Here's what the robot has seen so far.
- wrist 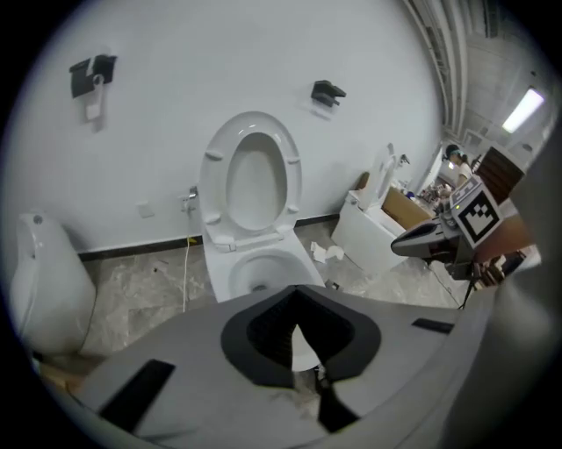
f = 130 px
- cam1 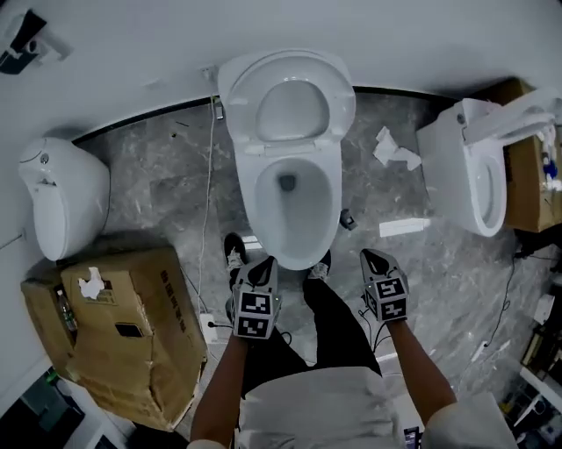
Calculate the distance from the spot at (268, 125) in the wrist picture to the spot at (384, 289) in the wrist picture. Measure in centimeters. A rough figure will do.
133
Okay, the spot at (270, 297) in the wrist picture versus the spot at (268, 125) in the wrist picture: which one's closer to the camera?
spot at (270, 297) in the wrist picture
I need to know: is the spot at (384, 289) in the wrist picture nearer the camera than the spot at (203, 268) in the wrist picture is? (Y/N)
N
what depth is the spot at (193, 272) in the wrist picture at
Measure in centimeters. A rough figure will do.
68
